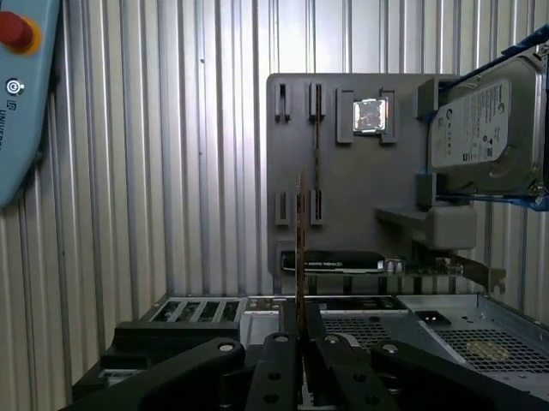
Q: Along the viewing direction, how far away is the light-blue pendant located at 21,93? Give it in mm. Leave out the unit.
A: 324
Q: how far is it the fixture plate located at 344,215 to the spot at pixel 398,145
Give it in mm. Leave out the unit.
A: 93
Q: Camera distance of the small square chip located at 368,115? Give it in mm. Leave out the unit.
A: 346
Q: How far back from the lens is the spot at pixel 180,104? Give it in mm. Leave out the unit.
A: 359
